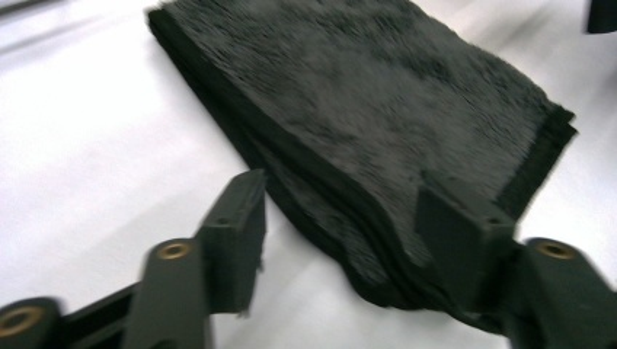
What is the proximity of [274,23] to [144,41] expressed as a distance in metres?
0.08

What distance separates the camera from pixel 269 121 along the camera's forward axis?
145 millimetres

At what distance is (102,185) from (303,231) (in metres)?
0.09

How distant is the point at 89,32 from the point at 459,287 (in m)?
0.22

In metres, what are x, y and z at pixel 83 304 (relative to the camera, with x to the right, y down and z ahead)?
(-0.084, 0.048, 0.116)

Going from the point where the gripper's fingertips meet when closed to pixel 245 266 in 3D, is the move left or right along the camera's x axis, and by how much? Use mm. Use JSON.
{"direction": "left", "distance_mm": 25}

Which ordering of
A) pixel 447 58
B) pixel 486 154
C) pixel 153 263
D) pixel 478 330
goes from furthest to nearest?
pixel 447 58 > pixel 486 154 > pixel 478 330 > pixel 153 263

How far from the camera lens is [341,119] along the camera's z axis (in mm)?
151

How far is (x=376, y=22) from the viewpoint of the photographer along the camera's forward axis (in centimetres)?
18.7

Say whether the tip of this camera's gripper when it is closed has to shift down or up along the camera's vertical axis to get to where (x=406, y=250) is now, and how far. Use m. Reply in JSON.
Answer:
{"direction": "down", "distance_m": 0.022}

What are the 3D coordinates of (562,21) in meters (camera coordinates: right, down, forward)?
(0.207, -0.126, 0.256)

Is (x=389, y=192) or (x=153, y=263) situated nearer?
(x=153, y=263)

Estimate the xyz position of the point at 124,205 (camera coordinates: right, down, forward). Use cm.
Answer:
(-8.0, 1.3, 13.6)

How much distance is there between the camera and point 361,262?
12.8cm

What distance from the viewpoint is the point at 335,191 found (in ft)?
0.44

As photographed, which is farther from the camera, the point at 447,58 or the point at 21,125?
the point at 447,58

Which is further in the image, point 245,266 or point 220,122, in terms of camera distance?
point 220,122

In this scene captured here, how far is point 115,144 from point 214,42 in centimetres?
7.0

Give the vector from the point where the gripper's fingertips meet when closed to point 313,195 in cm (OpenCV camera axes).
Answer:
(-0.8, 0.2, 2.4)

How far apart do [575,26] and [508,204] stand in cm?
21.6

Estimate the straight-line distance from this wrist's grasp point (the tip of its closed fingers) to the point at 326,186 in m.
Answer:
0.02

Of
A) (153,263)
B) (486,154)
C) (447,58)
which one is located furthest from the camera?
(447,58)

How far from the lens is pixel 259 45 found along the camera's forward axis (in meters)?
0.17

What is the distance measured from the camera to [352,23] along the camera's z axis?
7.22 inches

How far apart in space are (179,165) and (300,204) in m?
0.06

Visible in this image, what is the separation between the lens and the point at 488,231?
0.07m

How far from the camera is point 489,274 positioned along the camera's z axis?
0.07m
